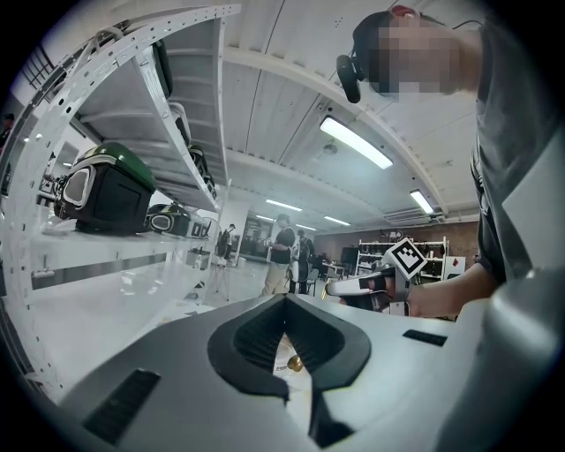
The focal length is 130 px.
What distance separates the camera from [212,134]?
34.00 inches

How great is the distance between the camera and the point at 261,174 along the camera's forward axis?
128.75 inches

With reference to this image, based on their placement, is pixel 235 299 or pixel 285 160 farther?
pixel 285 160

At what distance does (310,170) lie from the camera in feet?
9.111

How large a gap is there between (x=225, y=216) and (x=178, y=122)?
4627 millimetres

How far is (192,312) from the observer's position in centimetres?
44.4

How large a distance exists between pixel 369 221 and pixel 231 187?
500.8 centimetres

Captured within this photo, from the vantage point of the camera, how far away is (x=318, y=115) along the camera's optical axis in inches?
57.40

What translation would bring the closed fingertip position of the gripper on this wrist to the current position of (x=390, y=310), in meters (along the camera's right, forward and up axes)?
(0.183, 0.062, -0.095)

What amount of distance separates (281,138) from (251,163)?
2.856 ft

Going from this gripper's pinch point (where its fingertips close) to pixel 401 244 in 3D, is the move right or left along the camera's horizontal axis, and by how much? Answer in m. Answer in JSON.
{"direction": "right", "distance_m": 0.217}

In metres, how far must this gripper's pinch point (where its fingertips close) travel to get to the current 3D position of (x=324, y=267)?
5.315

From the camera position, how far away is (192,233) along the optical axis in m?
1.178

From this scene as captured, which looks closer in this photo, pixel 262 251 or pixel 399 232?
pixel 399 232

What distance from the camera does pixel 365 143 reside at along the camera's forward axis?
1357mm

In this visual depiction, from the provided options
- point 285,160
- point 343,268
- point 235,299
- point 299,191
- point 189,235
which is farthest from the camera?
point 343,268

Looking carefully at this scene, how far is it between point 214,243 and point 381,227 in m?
5.095

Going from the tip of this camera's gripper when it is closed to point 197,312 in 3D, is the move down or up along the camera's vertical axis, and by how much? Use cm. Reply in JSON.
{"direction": "down", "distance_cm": 32.3}

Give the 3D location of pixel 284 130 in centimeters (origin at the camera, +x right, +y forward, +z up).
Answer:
(4.0, 184.7, 151.6)

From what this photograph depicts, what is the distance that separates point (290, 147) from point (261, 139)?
529 millimetres

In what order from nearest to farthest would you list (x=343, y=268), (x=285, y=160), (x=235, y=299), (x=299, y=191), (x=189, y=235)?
1. (x=189, y=235)
2. (x=235, y=299)
3. (x=285, y=160)
4. (x=299, y=191)
5. (x=343, y=268)

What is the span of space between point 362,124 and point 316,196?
8.186ft

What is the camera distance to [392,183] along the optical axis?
7.634 ft

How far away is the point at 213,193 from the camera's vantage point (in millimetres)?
1462

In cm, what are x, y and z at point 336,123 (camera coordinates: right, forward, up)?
(60.9, 121.2, 114.8)

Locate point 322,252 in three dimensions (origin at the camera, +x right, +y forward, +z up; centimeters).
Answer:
(162.2, 516.2, -105.3)

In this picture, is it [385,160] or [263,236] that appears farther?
[263,236]
